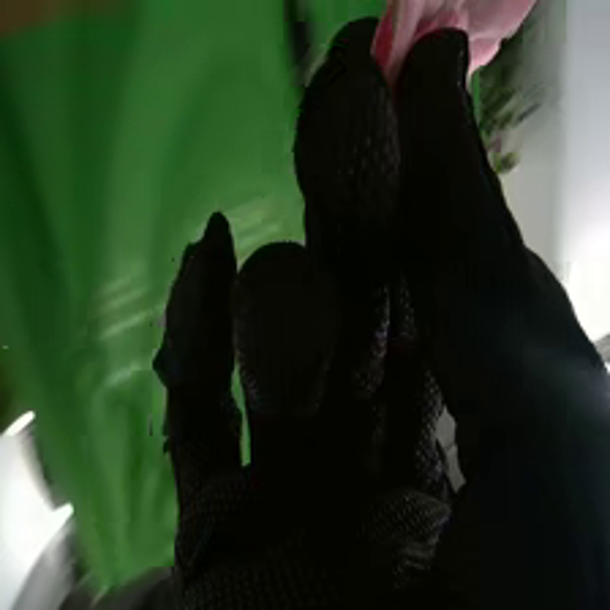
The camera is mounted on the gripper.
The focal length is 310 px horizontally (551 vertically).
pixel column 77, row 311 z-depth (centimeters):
113.4
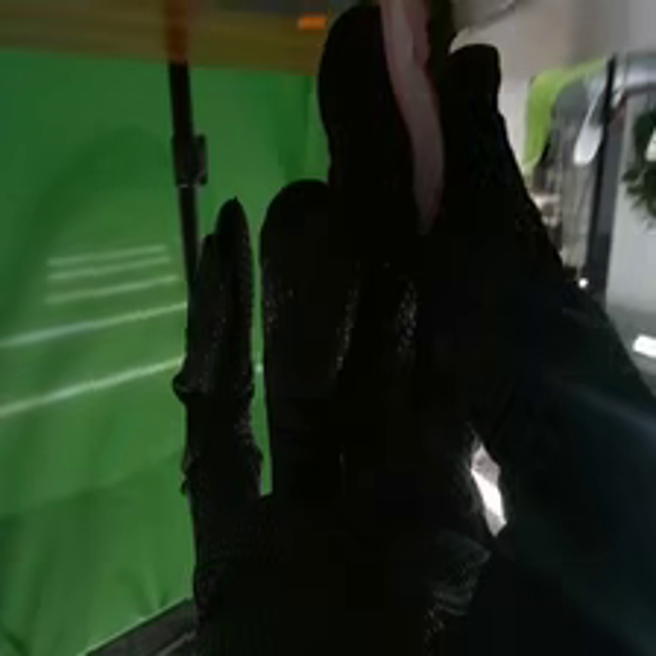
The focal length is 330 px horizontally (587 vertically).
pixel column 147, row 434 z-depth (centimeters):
119.1
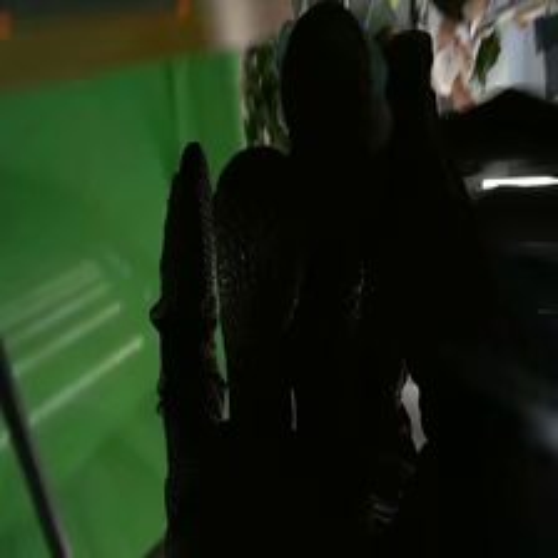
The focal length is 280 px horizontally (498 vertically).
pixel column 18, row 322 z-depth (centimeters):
96.7
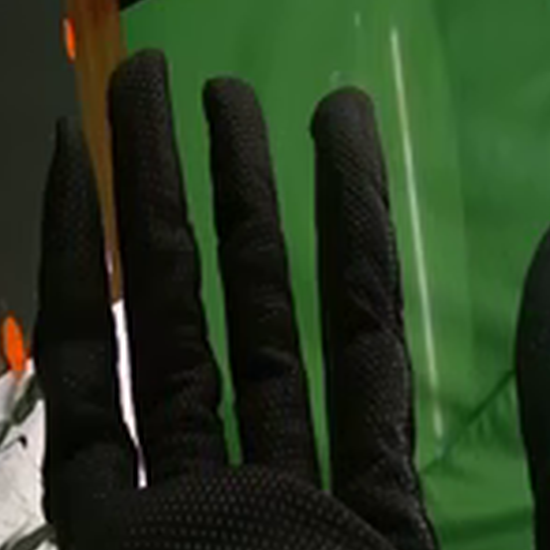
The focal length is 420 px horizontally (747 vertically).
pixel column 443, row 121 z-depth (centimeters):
131.0
